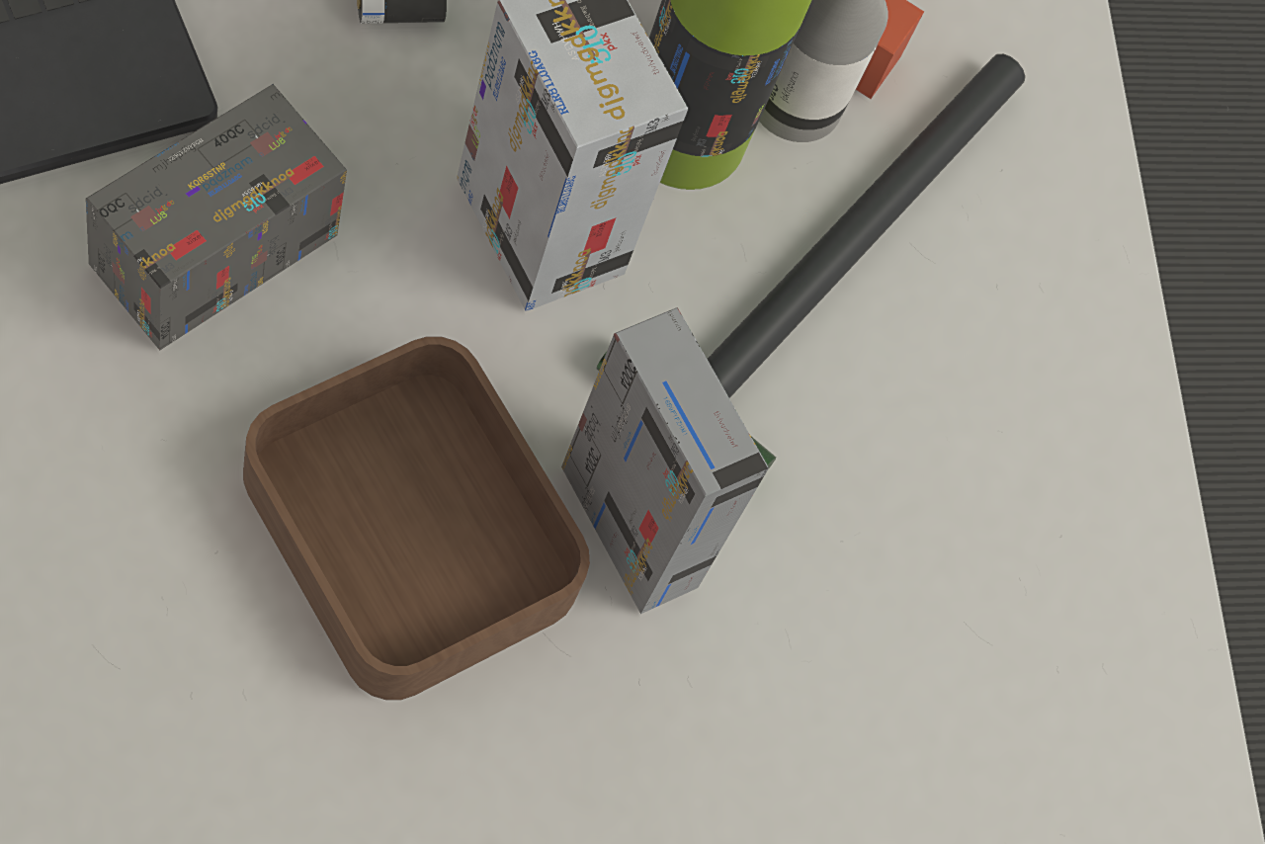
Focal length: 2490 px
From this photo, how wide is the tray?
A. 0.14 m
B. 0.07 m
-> A
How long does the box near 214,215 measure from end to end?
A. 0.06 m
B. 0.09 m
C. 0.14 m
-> C
